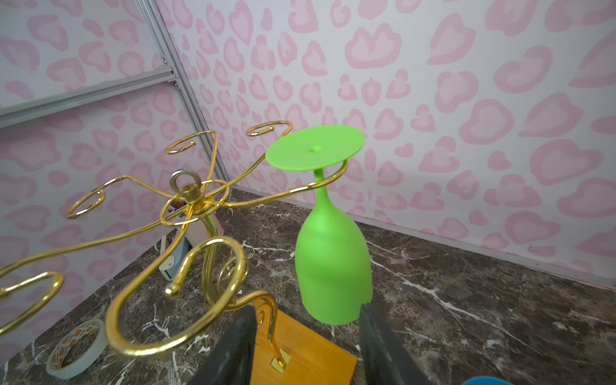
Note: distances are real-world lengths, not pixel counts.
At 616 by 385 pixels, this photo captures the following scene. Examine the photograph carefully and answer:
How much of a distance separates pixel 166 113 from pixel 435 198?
79.8 centimetres

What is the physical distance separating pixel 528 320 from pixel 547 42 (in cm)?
38.4

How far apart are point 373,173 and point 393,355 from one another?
48.7 cm

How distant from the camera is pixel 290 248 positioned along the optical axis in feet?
1.80

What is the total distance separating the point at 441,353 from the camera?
13.03 inches

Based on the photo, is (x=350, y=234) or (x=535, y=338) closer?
(x=350, y=234)

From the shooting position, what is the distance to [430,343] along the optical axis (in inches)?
13.50

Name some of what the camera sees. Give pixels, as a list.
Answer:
- glass bowl (333, 266)

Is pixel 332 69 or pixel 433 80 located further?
pixel 332 69

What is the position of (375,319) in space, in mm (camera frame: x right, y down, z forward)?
(26, 44, 81)

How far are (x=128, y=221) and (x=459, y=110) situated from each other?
2.873 feet

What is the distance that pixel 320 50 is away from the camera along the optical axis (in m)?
0.44

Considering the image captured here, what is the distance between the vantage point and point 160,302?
0.49m

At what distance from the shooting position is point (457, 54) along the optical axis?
0.34 metres

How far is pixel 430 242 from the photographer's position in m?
0.49

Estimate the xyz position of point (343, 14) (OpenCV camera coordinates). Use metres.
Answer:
(0.068, -0.303, 0.389)

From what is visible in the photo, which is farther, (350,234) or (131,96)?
(131,96)

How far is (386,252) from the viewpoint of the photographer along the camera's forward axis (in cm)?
48.7
